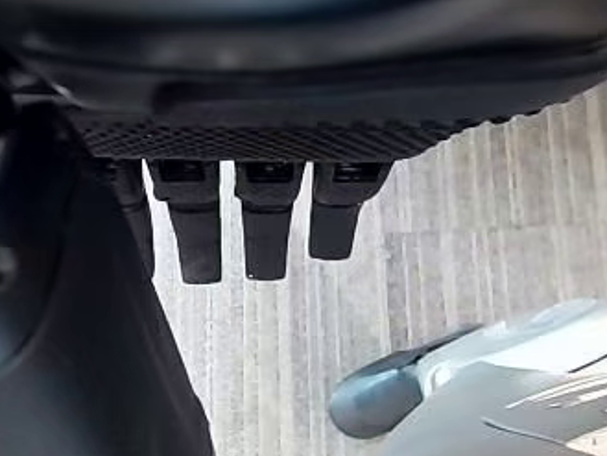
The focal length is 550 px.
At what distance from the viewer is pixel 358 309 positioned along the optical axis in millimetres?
645

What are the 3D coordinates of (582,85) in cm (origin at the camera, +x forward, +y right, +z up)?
(7.0, 3.3, 1.7)

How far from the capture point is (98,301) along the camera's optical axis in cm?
6.0

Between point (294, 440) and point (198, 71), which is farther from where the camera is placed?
point (294, 440)

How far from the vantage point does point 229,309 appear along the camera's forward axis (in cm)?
65.1

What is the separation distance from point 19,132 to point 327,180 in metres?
0.099

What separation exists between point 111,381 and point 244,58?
0.038 metres

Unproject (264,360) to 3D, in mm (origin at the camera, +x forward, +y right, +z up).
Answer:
(638, -46, -151)

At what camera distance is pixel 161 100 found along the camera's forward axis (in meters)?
0.061

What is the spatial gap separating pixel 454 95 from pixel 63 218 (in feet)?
0.154

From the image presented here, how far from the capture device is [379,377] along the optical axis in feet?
1.768

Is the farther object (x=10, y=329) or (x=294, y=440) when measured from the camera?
(x=294, y=440)

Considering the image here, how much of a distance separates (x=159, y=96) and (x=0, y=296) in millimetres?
26

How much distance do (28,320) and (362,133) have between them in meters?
0.054

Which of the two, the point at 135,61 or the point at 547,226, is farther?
the point at 547,226

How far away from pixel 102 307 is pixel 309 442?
599mm

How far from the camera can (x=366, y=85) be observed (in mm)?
64

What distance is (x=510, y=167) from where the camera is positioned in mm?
673

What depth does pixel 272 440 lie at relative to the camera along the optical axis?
622 millimetres

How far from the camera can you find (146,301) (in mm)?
70

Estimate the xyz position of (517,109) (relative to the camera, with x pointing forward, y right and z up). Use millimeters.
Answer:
(73, 27, 15)
